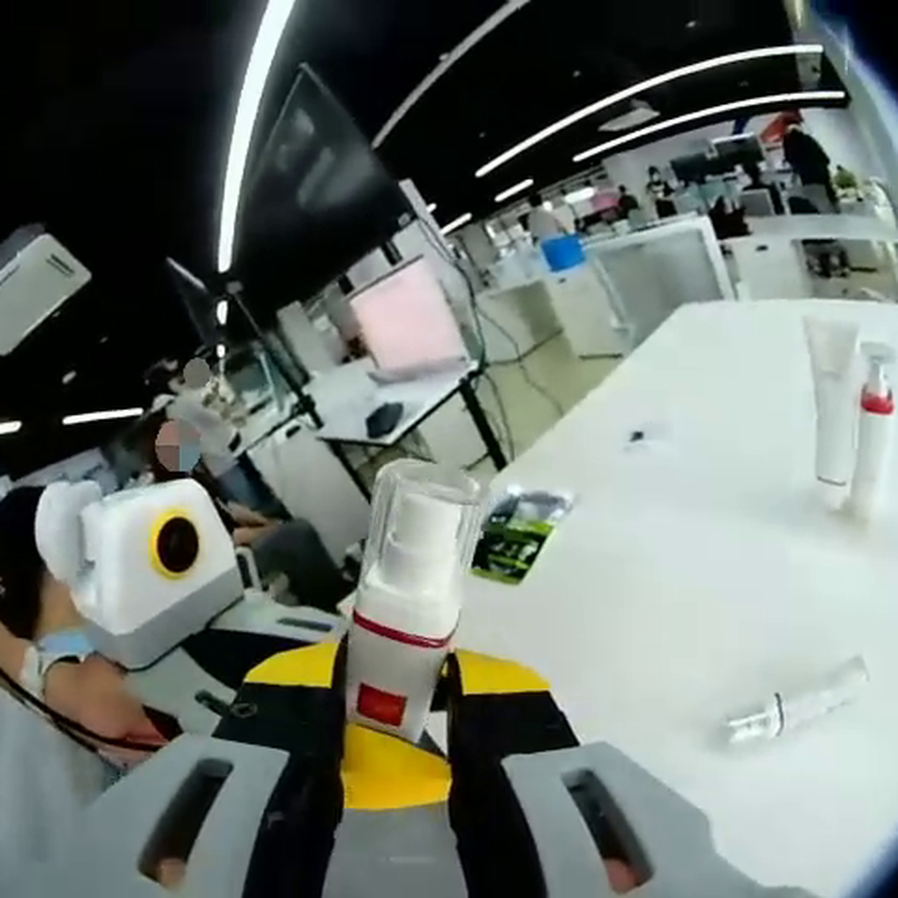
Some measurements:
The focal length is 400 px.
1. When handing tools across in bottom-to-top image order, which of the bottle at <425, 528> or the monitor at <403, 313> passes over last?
the monitor
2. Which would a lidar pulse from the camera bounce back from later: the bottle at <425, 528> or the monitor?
the monitor
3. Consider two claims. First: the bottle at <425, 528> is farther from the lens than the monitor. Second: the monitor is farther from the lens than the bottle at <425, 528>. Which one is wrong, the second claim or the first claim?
the first claim
